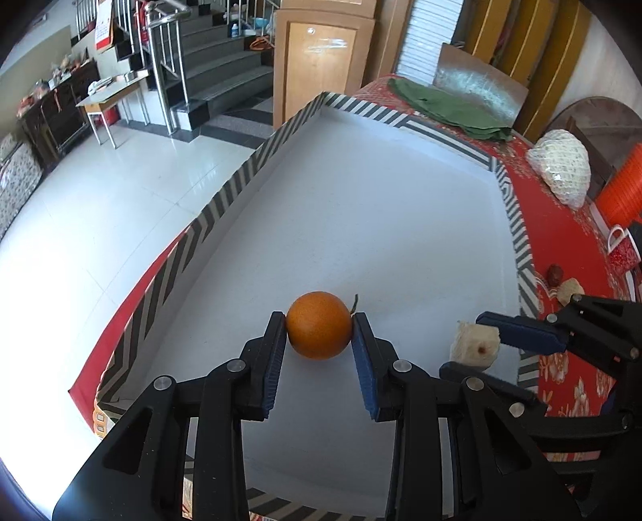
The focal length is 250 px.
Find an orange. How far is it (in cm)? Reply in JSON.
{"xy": [317, 321], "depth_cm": 10.1}
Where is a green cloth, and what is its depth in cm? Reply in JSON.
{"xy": [440, 106], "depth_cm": 32.7}
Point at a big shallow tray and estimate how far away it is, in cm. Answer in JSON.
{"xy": [346, 205], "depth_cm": 18.5}
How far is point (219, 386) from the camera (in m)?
0.07
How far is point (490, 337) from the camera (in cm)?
9.7
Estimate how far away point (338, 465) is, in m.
0.10
